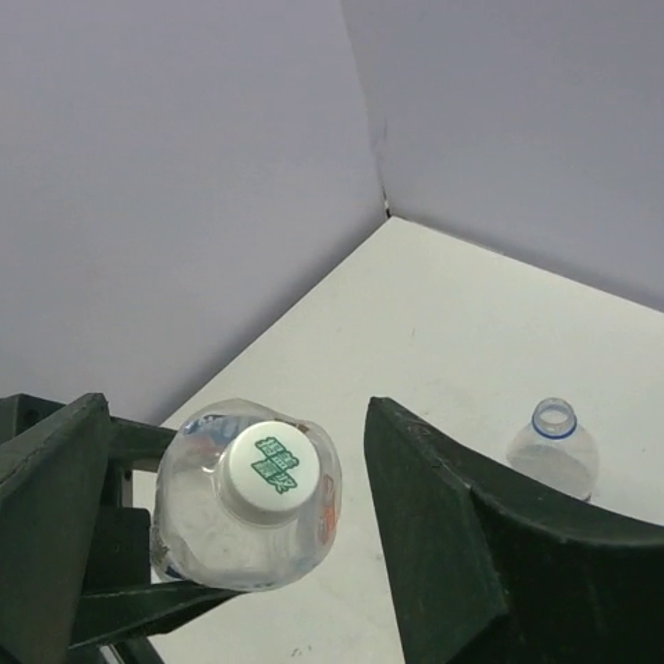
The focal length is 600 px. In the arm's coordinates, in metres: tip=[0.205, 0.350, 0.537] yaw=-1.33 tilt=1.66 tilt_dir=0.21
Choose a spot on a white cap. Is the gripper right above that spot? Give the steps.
White cap: at (270, 464)
Where the gripper would land: (296, 512)
Error right in the picture ≈ -0.006 m
Error up in the picture ≈ 0.015 m
Picture right, in the arm's axes = (cos(yaw), sin(yaw)) = (cos(-1.33), sin(-1.33)) = (0.238, -0.971)
Picture up, in the arm's axes = (-sin(yaw), cos(yaw)) = (0.971, 0.238)
Move = error right * picture right + error up * picture up = -0.006 * (0.238, -0.971) + 0.015 * (0.971, 0.238) = (0.013, 0.009) m
Goal = tip + move = (0.205, 0.350) + (0.013, 0.009) = (0.218, 0.359) m
Length of the move = sqrt(0.013^2 + 0.009^2) = 0.016 m
Lined up (within 0.02 m)? 0.016 < 0.02, so yes
